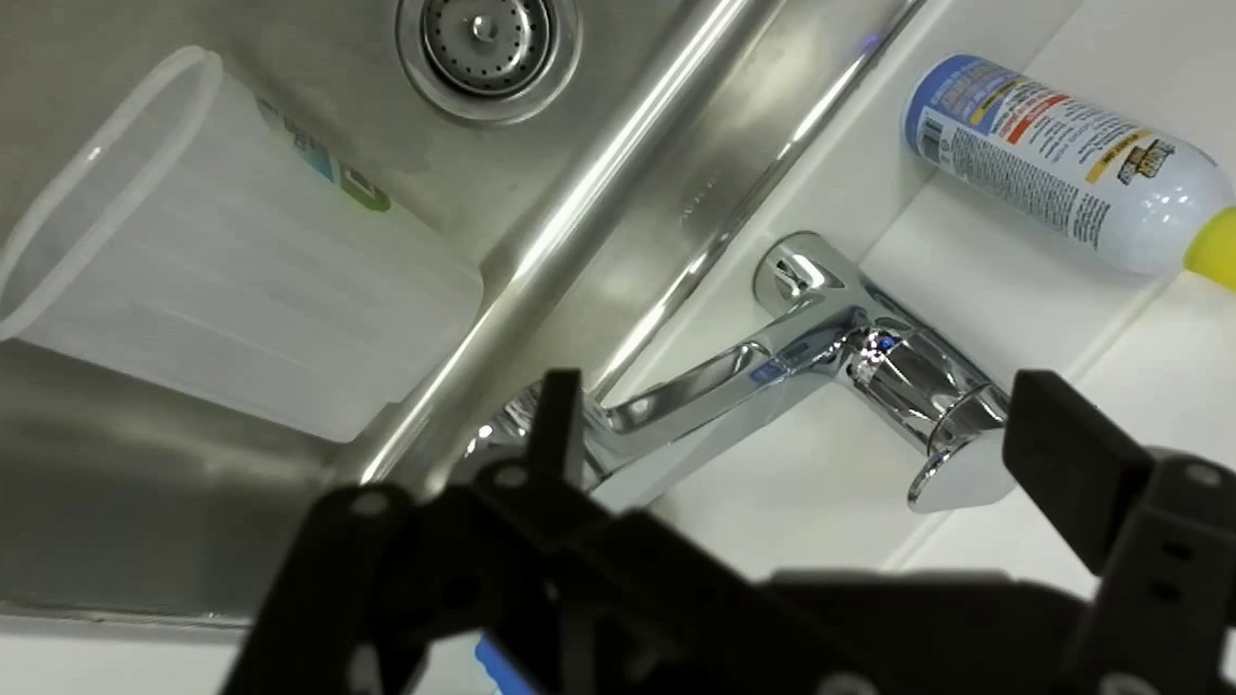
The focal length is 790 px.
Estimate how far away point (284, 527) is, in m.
0.559
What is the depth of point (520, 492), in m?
0.111
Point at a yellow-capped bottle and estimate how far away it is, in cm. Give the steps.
Location: (1108, 181)
Edges: (1074, 241), (1124, 118)
Apparent span = √((1124 - 1074)² + (241 - 118)²) = 133 px
Physical span ≈ 6.4 cm
Distance from the camera = focal length · physical span / apparent span = 790 · 6.4 / 133 = 38.0 cm
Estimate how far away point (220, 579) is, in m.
0.515
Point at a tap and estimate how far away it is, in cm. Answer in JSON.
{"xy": [841, 338], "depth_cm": 40.7}
